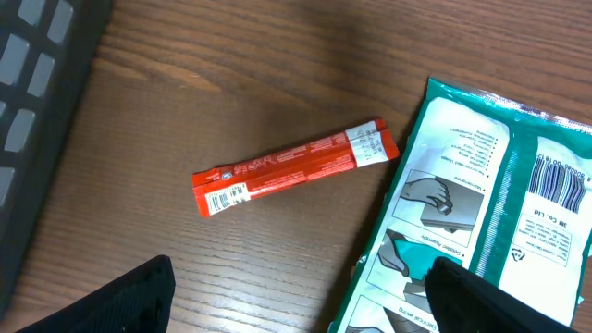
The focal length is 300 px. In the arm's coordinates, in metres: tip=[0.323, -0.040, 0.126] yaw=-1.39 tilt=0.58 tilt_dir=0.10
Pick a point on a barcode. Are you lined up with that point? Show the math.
Barcode: pixel (556, 180)
Where the gripper would land: (287, 231)
Gap right in the image: about 0.182 m
Gap up in the image: about 0.038 m
Image right, in the arm's axes = (cos(yaw), sin(yaw)) = (cos(-1.39), sin(-1.39)) = (0.180, -0.984)
Image up, in the arm's axes = (-sin(yaw), cos(yaw)) = (0.984, 0.180)
Move = gap right * image right + gap up * image up = 0.182 * (0.180, -0.984) + 0.038 * (0.984, 0.180) = (0.070, -0.172) m
Target = tip + move = (0.323, -0.040) + (0.070, -0.172) = (0.393, -0.212) m
Length of the move = sqrt(0.070^2 + (-0.172)^2) = 0.186 m
Lined up (within 0.02 m)? 0.186 >= 0.02, so no
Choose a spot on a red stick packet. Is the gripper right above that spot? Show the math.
Red stick packet: pixel (231, 184)
Where the gripper would land: (287, 231)
Gap right in the image: about -0.042 m
Gap up in the image: about 0.035 m
Image right, in the arm's axes = (cos(yaw), sin(yaw)) = (cos(-1.39), sin(-1.39)) = (0.180, -0.984)
Image up, in the arm's axes = (-sin(yaw), cos(yaw)) = (0.984, 0.180)
Move = gap right * image right + gap up * image up = -0.042 * (0.180, -0.984) + 0.035 * (0.984, 0.180) = (0.027, 0.048) m
Target = tip + move = (0.323, -0.040) + (0.027, 0.048) = (0.350, 0.008) m
Length of the move = sqrt(0.027^2 + 0.048^2) = 0.055 m
Lined up (within 0.02 m)? 0.055 >= 0.02, so no
